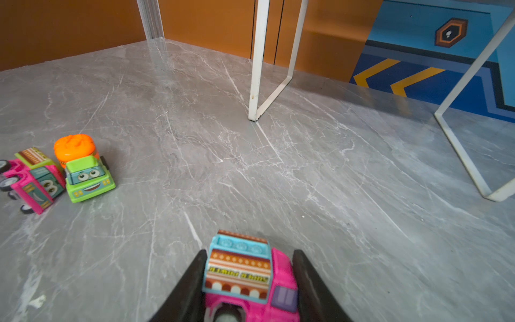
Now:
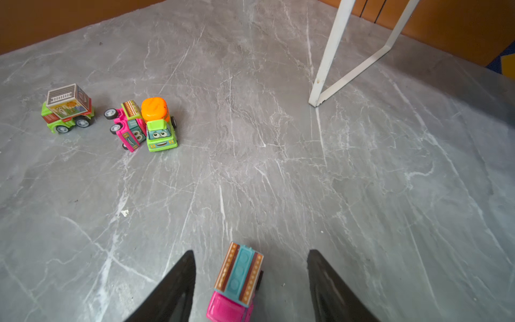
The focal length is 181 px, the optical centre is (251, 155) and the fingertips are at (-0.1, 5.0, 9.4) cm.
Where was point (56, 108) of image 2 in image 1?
out of view
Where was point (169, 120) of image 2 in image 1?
[99, 159]
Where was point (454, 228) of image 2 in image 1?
[385, 177]
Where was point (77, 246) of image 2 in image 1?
out of view
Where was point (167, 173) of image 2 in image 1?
[107, 222]
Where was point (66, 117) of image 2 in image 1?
out of view
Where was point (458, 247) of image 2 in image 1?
[393, 188]
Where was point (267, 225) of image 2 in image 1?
[251, 232]
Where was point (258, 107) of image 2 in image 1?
[204, 131]
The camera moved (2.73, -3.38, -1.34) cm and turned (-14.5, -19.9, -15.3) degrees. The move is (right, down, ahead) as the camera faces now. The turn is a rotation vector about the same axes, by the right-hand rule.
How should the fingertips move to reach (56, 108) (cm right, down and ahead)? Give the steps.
Same point in image 1: out of view, so can't triangulate
Depth: about 20.1 cm
Right of the camera: about -21.6 cm
Down from the camera: about -4.8 cm
From the fingertips = (right, down, depth) - fingertips = (-21.6, -4.8, 20.1) - (-0.1, 5.0, 9.4) = (-21.5, -9.8, 10.7) cm
Between the fingers? no
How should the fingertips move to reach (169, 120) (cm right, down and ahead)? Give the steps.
Same point in image 1: (99, 159)
Lens distortion: small, but non-square pixels can throw off triangulation
Depth: about 20.6 cm
Right of the camera: about -9.3 cm
Down from the camera: about -3.7 cm
From the fingertips = (right, down, depth) - fingertips = (-9.3, -3.7, 20.6) - (-0.1, 5.0, 9.4) = (-9.2, -8.7, 11.2) cm
Between the fingers? no
